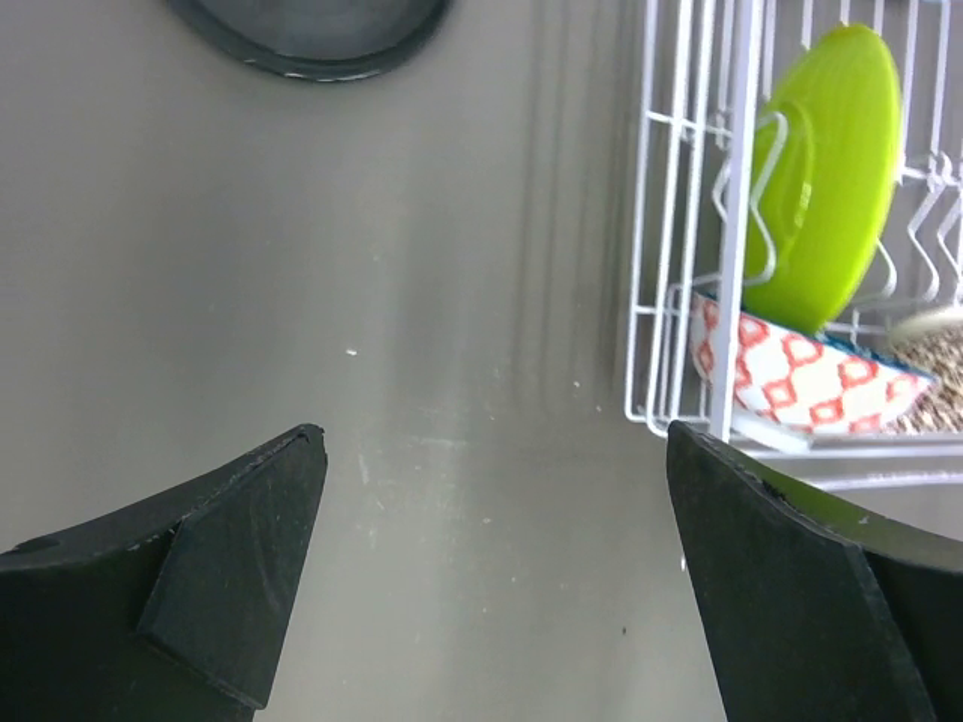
Which direction, right or left, would you tug the black plate at pixel (322,41) to get it farther from the middle of the image? Answer in JSON. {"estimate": "left"}
When the lime-green plate at pixel (823,203) is dragged toward the photo's centre, which side of it trails, right or left? Answer in JSON. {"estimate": "right"}
